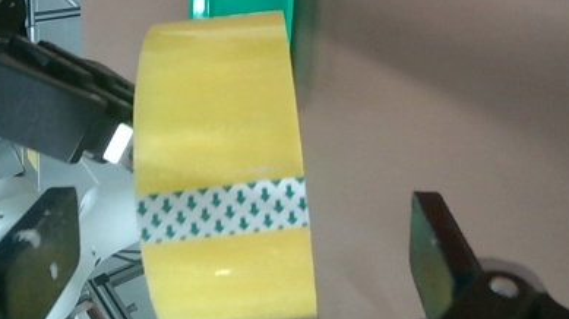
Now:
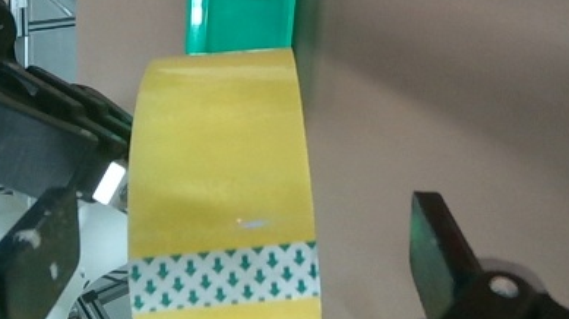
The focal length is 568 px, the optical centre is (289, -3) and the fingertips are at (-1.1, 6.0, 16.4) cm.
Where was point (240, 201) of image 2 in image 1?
[235, 143]
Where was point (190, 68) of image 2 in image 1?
[189, 30]
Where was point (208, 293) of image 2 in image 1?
[208, 225]
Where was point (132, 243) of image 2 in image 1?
[138, 183]
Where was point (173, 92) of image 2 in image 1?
[172, 51]
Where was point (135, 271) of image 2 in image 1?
[141, 206]
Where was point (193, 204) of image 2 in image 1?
[190, 146]
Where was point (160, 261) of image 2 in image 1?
[164, 197]
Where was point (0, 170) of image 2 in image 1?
[17, 131]
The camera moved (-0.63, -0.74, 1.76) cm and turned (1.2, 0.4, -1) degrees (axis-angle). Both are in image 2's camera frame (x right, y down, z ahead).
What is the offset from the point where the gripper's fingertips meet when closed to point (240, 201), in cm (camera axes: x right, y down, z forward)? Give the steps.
Same point in image 1: (235, 143)
Lens distortion: small
Without the rotation = (235, 143) rotated by (-1.2, -0.4, 1) degrees = (228, 155)
Parallax in y = 155 - 201 = -46 px
Pixels from centre = 155 - (-3) = 158 px
Depth = (focal length * move down - pixels from centre * move ahead) / parallax = (568 * (-0.74) - 158 * 1.76) / (-46) = (-420.32 - 278.08) / (-46) = -698.4 / (-46) = 15.2 cm
Right of the camera = (x - centre x) * depth / focal length = (240 - 289) * 15.2 / 568 = -1.3 cm
Down from the camera = (y - centre y) * depth / focal length = (201 - (-3)) * 15.2 / 568 = 5.5 cm
Offset = (right, down, depth) - fingertips = (-1.3, 5.5, 15.2) - (-1.1, 6.0, 16.4) = (-0.2, -0.5, -1.2) cm
Between the fingers? yes
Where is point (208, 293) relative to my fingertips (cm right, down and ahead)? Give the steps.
Same point in image 1: (208, 225)
Lens distortion: small
Without the rotation = (208, 225) rotated by (-1.2, -0.4, 1) degrees = (199, 238)
Parallax in y = 238 - 293 = -55 px
Pixels from centre = 238 - (-3) = 241 px
Depth = (focal length * move down - pixels from centre * move ahead) / parallax = (568 * (-0.74) - 241 * 1.76) / (-55) = (-420.32 - 424.16) / (-55) = -844.48 / (-55) = 15.4 cm
Right of the camera = (x - centre x) * depth / focal length = (208 - 289) * 15.4 / 568 = -2.2 cm
Down from the camera = (y - centre y) * depth / focal length = (293 - (-3)) * 15.4 / 568 = 8.0 cm
Offset = (right, down, depth) - fingertips = (-2.2, 8.0, 15.4) - (-1.1, 6.0, 16.4) = (-1.1, 2.0, -1.0) cm
Between the fingers? no
